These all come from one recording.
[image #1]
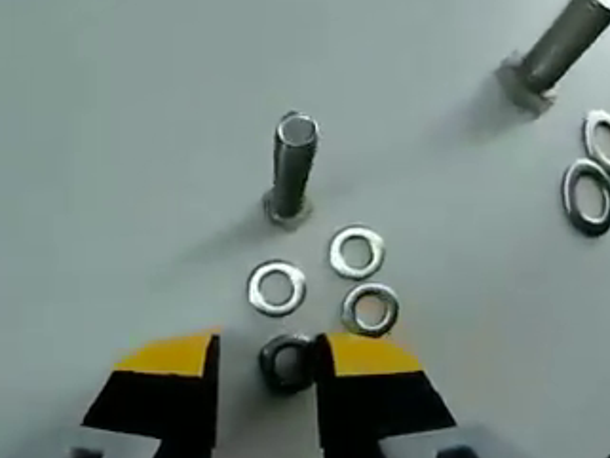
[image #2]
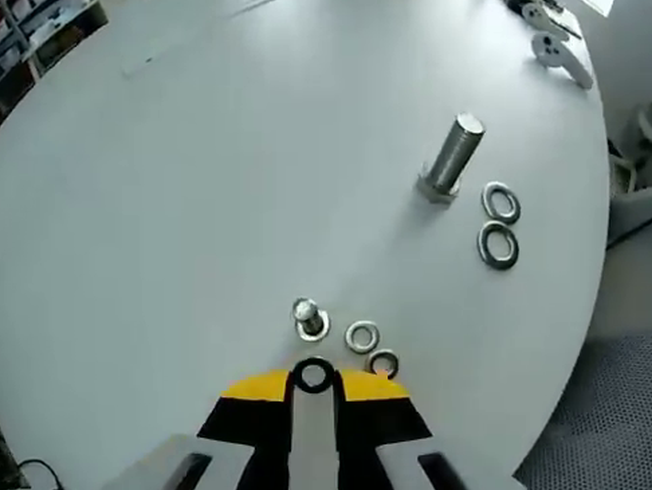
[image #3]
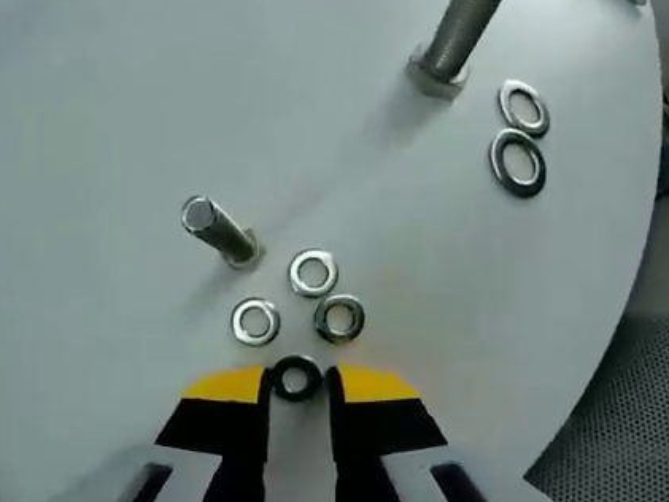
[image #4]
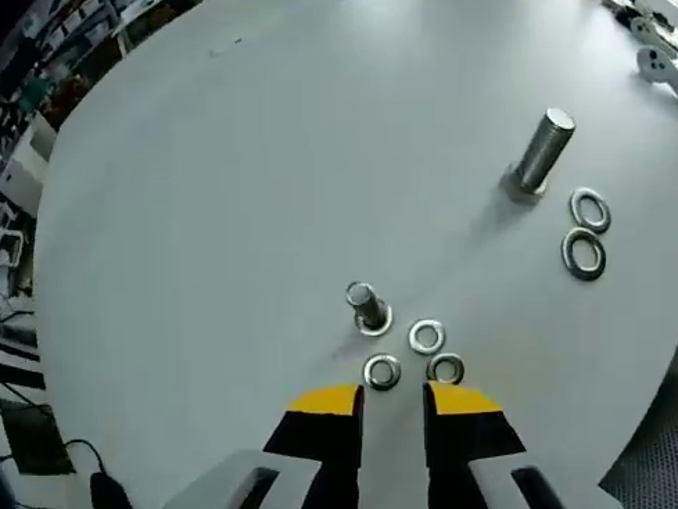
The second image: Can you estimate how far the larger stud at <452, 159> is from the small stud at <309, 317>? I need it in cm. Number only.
12.6

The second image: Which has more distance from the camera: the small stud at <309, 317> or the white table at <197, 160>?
white table

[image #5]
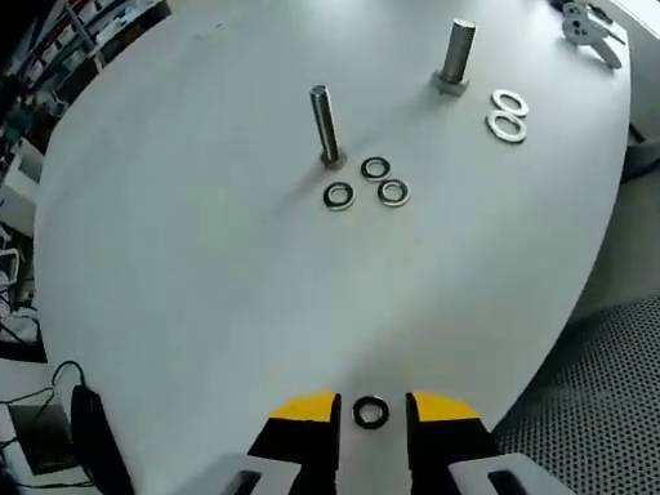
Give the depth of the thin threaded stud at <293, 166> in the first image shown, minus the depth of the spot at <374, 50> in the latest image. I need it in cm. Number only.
-12.5

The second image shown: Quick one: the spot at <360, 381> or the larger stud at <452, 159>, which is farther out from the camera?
larger stud at <452, 159>

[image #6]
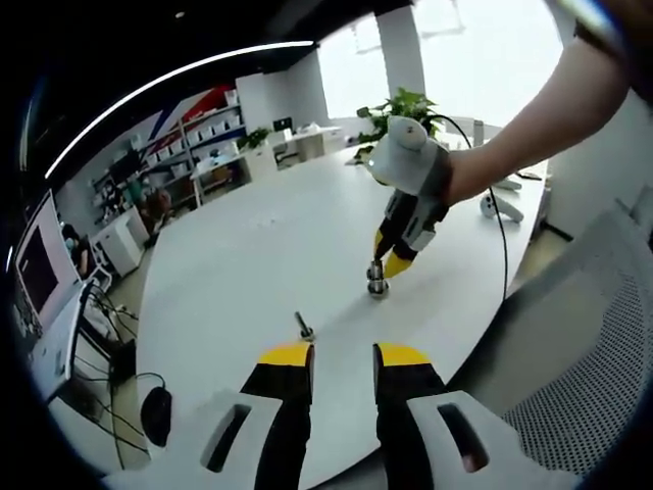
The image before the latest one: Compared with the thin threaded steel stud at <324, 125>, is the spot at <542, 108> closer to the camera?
no

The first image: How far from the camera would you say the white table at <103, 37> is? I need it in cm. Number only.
15.3

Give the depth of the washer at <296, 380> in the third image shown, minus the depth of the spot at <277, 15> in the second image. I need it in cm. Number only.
-18.7

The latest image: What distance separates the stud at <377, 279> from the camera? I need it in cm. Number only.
32.0

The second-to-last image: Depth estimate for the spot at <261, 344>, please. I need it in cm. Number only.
14.4

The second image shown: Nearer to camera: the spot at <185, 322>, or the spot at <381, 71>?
spot at <185, 322>

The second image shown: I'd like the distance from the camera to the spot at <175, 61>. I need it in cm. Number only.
27.9

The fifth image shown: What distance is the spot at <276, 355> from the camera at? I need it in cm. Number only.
14.1

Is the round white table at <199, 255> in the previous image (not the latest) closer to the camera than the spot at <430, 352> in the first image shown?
no

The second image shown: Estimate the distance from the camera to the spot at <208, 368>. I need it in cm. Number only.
15.1

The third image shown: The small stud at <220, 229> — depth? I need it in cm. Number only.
8.2

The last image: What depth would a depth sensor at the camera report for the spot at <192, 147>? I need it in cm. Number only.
372.0

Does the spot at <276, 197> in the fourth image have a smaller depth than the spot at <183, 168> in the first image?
no

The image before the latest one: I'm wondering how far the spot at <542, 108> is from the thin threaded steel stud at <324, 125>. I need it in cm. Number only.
21.0

